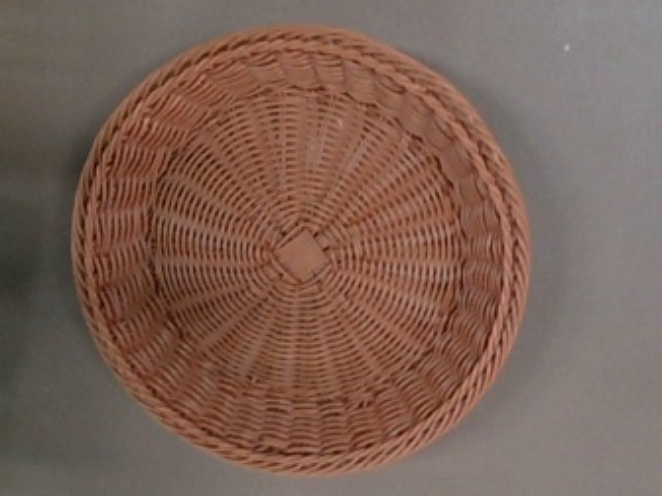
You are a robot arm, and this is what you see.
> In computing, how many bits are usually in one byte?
Eight bits
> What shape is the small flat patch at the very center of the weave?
A small diamond or square
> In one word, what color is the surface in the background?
Grey
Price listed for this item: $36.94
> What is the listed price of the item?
The listed price is $36.94.
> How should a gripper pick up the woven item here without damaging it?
Grip it gently by its thick braided rim and lift it evenly without squeezing hard.
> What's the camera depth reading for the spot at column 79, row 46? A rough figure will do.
524 mm or so.
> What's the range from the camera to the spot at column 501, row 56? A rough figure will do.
492 mm from the camera.
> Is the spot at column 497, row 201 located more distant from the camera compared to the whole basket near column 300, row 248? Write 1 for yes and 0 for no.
0
